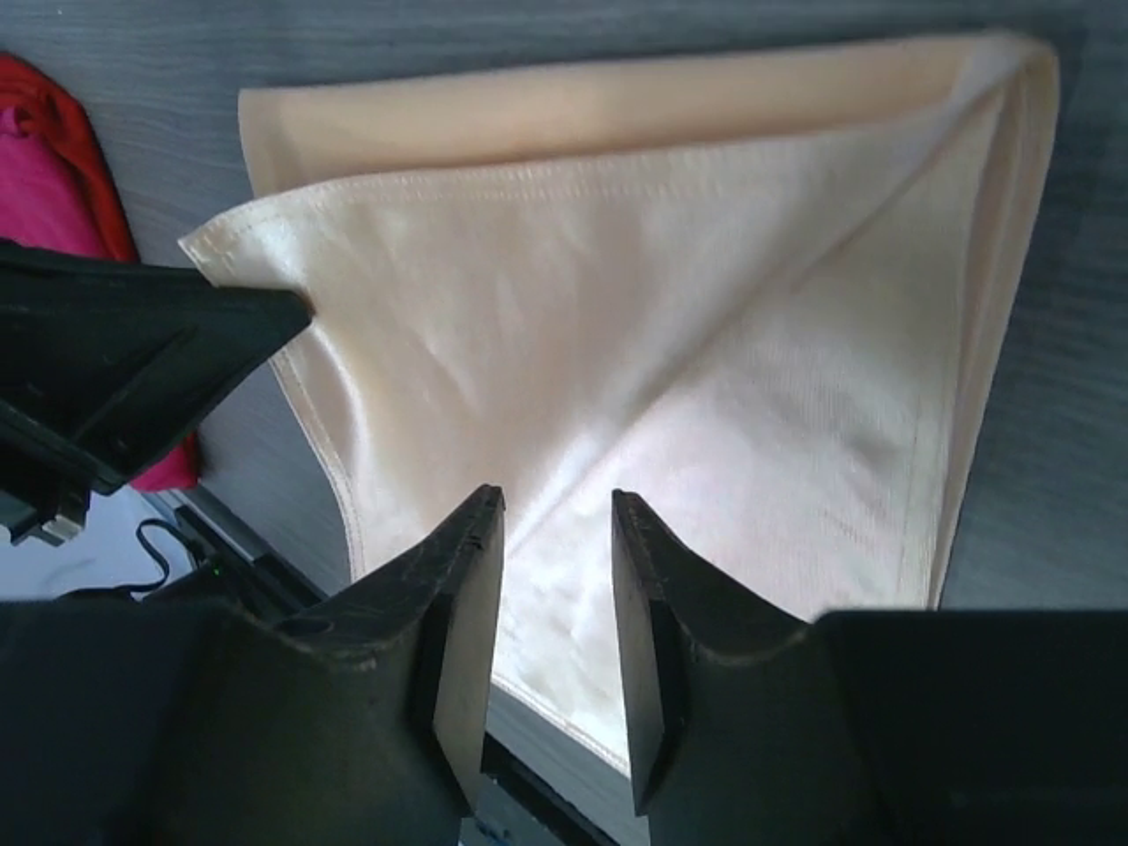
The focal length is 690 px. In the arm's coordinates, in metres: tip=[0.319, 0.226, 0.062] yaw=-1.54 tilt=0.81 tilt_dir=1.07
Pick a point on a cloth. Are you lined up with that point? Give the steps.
Cloth: at (711, 286)
Going straight down, the gripper lands at: (676, 428)
Gap right in the picture ≈ 0.007 m
Gap up in the picture ≈ 0.040 m
Picture right, in the arm's axes = (cos(yaw), sin(yaw)) = (cos(-1.54), sin(-1.54)) = (0.031, -1.000)
Picture up, in the arm's axes = (-sin(yaw), cos(yaw)) = (1.000, 0.031)
Move = gap right × picture right + gap up × picture up = 0.007 × (0.031, -1.000) + 0.040 × (1.000, 0.031) = (0.040, -0.006) m
New position = tip + move = (0.319, 0.226) + (0.040, -0.006) = (0.359, 0.220) m
Distance to move = √(0.040² + (-0.006)²) = 0.040 m
Lined up (within 0.02 m)? 0.040 ≥ 0.02, so no
